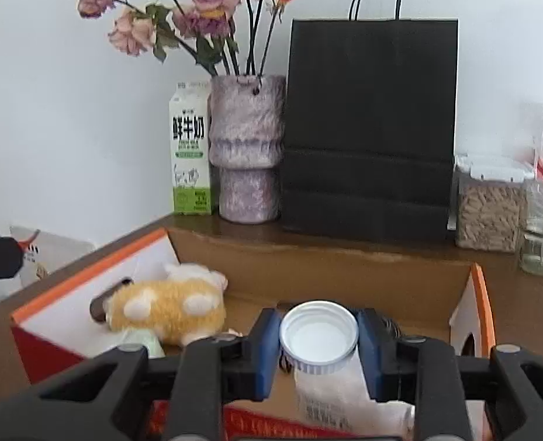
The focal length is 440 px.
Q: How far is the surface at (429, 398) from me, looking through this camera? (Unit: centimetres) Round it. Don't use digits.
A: seven centimetres
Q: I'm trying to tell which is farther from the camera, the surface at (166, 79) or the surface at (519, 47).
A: the surface at (166, 79)
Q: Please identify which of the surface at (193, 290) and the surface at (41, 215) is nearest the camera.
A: the surface at (193, 290)
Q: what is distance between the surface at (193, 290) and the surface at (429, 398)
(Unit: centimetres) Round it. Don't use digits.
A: thirty-one centimetres
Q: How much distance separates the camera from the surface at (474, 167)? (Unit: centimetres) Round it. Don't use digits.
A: fifty-four centimetres
